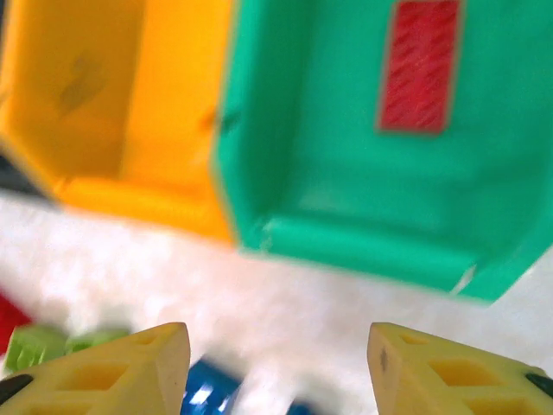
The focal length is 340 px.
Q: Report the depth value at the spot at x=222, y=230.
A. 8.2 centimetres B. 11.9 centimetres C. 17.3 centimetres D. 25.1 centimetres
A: C.
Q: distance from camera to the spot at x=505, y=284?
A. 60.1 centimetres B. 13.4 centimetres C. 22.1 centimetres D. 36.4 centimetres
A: B.
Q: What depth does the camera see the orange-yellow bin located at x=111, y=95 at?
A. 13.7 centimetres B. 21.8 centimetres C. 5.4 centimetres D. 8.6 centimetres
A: B.
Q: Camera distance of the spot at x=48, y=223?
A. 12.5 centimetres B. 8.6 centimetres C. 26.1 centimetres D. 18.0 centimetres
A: C.
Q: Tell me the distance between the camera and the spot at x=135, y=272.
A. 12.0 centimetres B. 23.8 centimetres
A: B.
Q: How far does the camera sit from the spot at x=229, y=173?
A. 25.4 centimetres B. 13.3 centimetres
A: B.
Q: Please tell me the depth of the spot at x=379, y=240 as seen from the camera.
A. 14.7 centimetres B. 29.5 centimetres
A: A.
